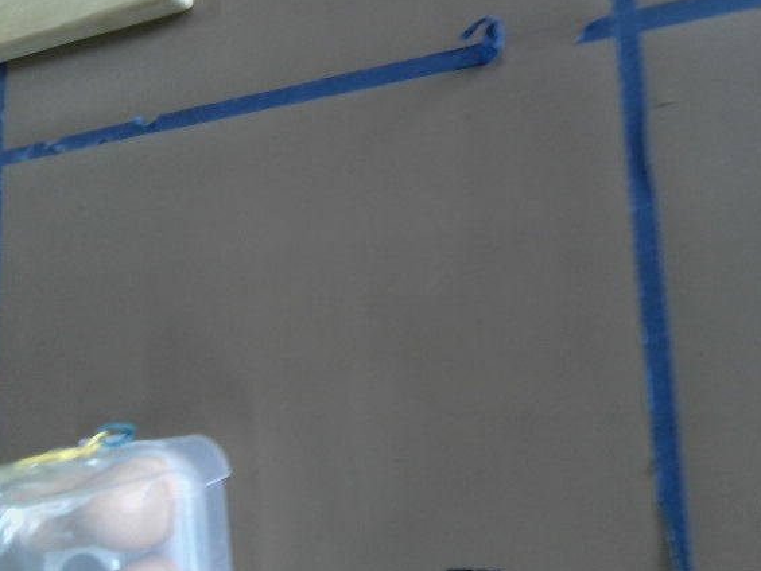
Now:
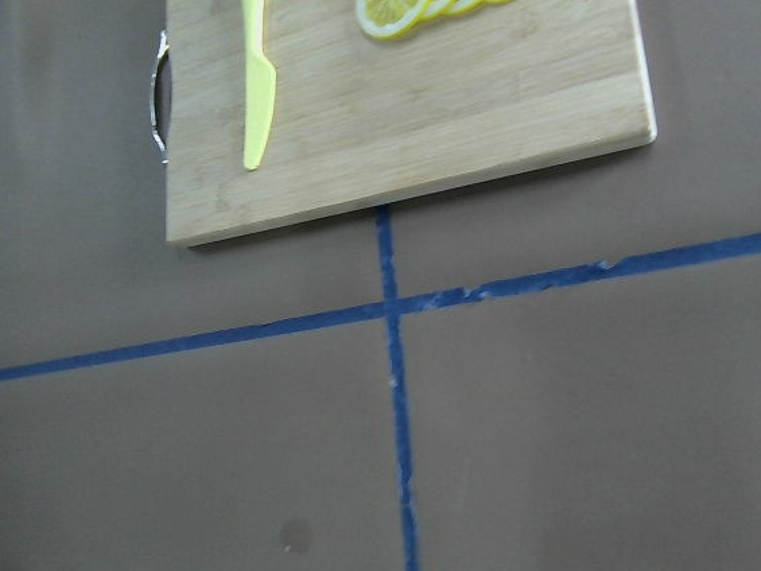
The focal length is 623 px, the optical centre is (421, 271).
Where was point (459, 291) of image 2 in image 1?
[44, 144]
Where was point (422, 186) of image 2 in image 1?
[15, 43]
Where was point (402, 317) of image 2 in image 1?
[3, 167]
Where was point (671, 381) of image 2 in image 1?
[174, 228]
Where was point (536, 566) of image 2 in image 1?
[67, 387]
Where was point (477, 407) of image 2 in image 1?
[45, 250]
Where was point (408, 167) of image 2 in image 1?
[5, 25]
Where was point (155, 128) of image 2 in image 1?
out of view
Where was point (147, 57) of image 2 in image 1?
out of view
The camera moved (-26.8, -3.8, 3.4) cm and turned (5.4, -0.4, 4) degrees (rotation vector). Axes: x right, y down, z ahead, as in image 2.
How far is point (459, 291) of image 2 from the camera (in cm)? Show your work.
Match in image 1: (44, 144)
Lens distortion: small
Corrected for the turn = (44, 144) rotated by (-5.4, 0.4, -4) degrees = (49, 230)
Parallax in x = 49 − 459 = -410 px
Pixels from centre = 49 − 421 = -372 px
Depth = (focal length × move right − pixels from centre × move ahead) / parallax = (623 × (-26.8) − (-372) × 3.4) / (-410) = (-16696.4 − (-1264.8)) / (-410) = -15431.6 / (-410) = 37.6 cm
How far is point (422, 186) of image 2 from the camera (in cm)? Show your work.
Match in image 1: (15, 43)
Lens distortion: small
Corrected for the turn = (15, 43) rotated by (-5.4, 0.4, -4) degrees = (20, 136)
Parallax in x = 20 − 422 = -402 px
Pixels from centre = 20 − 421 = -401 px
Depth = (focal length × move right − pixels from centre × move ahead) / parallax = (623 × (-26.8) − (-401) × 3.4) / (-402) = (-16696.4 − (-1363.4)) / (-402) = -15333 / (-402) = 38.1 cm
